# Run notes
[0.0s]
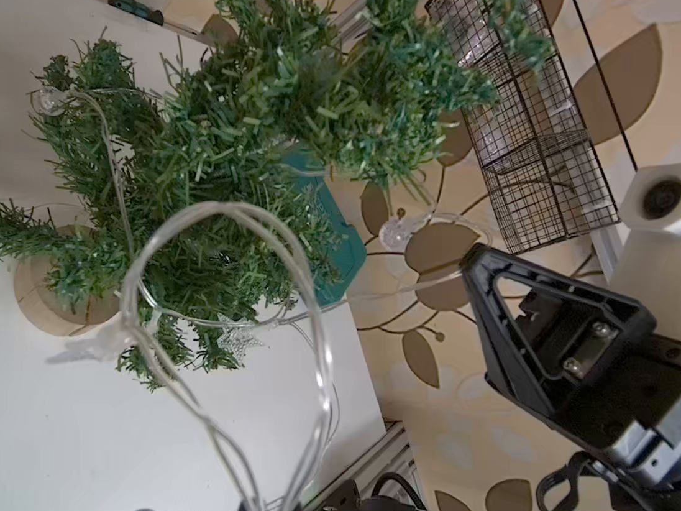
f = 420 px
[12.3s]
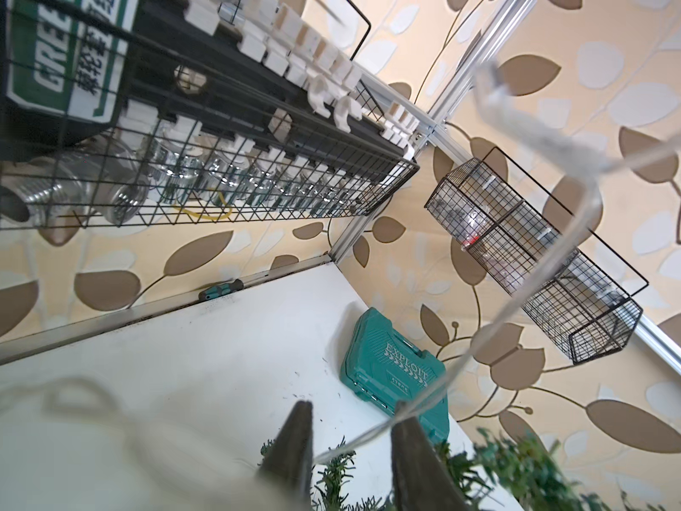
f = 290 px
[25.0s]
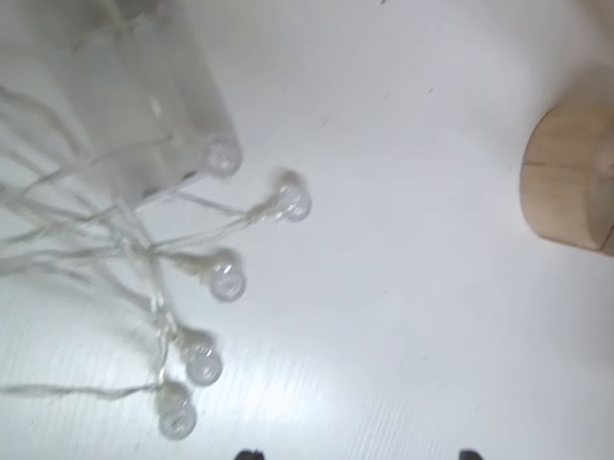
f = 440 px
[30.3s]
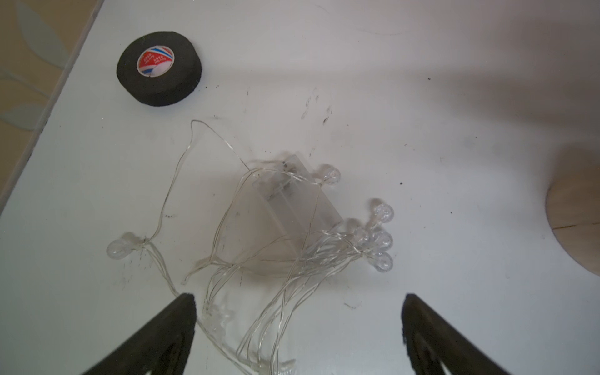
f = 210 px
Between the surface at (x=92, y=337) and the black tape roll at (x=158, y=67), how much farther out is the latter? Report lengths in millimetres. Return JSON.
{"result_mm": 60}
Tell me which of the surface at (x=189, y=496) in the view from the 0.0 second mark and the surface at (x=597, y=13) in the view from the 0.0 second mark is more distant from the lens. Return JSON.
{"result": "surface at (x=597, y=13) in the view from the 0.0 second mark"}
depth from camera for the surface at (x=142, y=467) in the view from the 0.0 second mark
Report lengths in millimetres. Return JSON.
{"result_mm": 395}
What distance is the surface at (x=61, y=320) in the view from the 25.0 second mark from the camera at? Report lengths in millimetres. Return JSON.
{"result_mm": 193}
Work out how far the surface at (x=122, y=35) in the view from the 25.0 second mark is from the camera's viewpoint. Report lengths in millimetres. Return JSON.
{"result_mm": 182}
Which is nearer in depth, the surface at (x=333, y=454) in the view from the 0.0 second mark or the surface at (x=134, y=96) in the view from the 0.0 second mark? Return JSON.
{"result": "surface at (x=134, y=96) in the view from the 0.0 second mark"}
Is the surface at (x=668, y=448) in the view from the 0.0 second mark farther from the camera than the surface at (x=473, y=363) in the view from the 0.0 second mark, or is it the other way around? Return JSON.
{"result": "surface at (x=473, y=363) in the view from the 0.0 second mark"}
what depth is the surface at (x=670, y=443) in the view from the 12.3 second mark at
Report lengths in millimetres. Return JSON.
{"result_mm": 499}
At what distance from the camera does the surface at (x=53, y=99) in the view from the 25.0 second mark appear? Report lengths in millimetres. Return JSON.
{"result_mm": 178}
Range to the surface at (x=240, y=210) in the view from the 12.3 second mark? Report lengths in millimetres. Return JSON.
{"result_mm": 208}
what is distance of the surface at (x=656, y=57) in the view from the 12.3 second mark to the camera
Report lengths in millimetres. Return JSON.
{"result_mm": 441}
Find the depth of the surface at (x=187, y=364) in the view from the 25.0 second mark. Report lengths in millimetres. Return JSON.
{"result_mm": 217}
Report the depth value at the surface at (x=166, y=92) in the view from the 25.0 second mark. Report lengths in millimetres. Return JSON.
{"result_mm": 192}
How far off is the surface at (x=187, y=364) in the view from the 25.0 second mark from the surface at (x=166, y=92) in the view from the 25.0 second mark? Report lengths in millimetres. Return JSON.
{"result_mm": 116}
